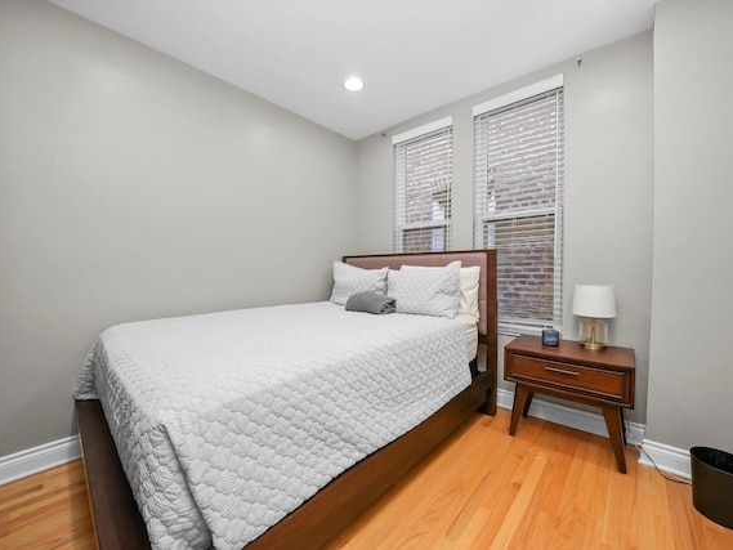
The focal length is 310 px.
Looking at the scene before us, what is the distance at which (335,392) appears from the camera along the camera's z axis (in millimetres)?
1163

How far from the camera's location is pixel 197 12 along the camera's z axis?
181cm

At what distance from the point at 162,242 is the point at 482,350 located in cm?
247

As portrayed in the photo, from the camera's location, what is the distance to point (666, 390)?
5.48 ft

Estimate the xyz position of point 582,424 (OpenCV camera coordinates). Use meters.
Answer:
(1.46, 1.01, 2.10)

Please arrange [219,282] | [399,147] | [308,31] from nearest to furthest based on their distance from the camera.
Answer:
[308,31], [219,282], [399,147]

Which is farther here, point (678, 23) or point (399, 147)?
point (399, 147)

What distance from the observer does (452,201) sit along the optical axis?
2749 mm

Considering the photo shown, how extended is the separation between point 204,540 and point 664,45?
2910 mm

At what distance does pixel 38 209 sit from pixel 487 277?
280 cm

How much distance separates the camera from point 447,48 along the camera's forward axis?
2086 mm

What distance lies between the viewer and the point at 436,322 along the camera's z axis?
1963 millimetres

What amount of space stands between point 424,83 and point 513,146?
2.82ft

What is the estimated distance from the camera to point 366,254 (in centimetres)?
347

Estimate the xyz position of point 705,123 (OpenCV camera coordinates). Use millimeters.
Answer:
(1692, -759, 1556)

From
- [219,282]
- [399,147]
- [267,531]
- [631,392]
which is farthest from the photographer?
[399,147]

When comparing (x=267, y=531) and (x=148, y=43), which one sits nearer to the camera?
(x=267, y=531)

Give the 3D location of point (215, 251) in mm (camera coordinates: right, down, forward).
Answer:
(-1180, -180, 2437)

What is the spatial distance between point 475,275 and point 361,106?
1.83 meters

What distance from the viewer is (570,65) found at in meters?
2.17

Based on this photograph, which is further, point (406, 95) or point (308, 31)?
point (406, 95)

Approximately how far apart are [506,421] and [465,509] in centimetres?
99

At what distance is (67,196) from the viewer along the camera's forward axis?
71.2 inches
